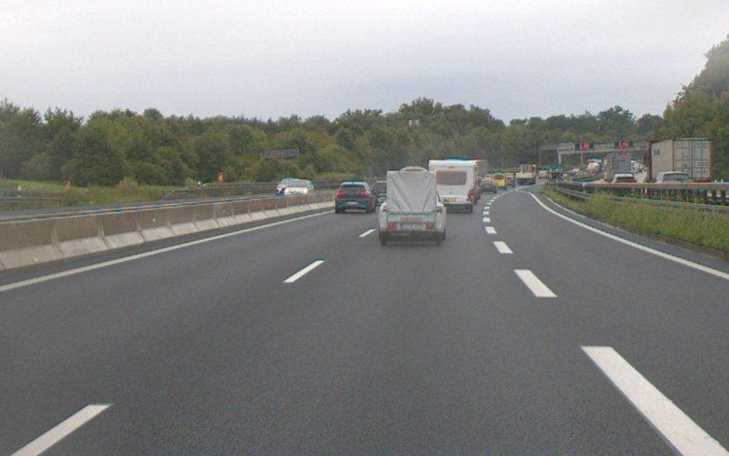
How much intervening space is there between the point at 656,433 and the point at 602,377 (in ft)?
8.12

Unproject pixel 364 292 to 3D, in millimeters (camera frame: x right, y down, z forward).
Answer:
(16, 871, 19491)

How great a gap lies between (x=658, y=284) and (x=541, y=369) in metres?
10.4

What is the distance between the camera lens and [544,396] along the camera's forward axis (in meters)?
10.0

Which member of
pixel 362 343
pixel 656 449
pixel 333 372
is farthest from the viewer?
pixel 362 343

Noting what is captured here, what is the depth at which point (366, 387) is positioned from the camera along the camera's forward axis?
10.5 meters

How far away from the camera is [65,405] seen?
965 centimetres

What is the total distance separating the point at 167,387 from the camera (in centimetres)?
1051

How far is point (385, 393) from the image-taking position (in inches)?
398

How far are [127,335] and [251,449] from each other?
243 inches

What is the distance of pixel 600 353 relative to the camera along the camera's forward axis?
1259 cm

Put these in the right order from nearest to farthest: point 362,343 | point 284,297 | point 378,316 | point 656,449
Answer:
point 656,449, point 362,343, point 378,316, point 284,297

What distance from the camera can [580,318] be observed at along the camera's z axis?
15.8 meters

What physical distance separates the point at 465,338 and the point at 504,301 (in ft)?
14.2

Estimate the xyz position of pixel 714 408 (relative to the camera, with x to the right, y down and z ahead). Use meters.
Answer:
(2.44, 1.20, 9.40)

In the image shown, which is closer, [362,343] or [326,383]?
[326,383]

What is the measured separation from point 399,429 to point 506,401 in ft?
4.69

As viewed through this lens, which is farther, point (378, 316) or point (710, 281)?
point (710, 281)

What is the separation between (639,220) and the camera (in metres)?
44.5

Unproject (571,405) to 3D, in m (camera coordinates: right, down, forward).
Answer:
(1.47, 1.20, 9.60)

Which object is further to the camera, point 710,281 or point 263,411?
point 710,281

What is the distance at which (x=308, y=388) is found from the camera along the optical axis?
1042 centimetres

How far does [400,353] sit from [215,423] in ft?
12.2
